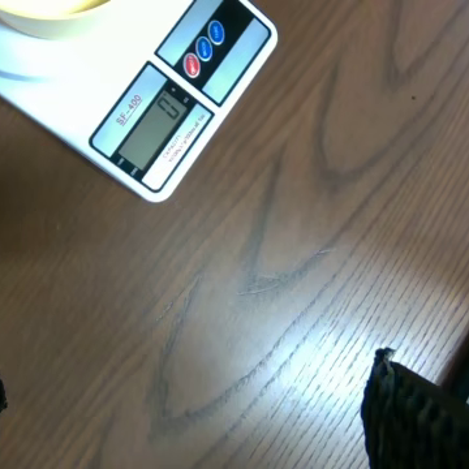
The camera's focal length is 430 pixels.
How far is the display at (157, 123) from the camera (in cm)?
28.9
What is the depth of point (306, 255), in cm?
30.4
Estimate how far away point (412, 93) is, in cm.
32.2
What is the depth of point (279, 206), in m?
0.303
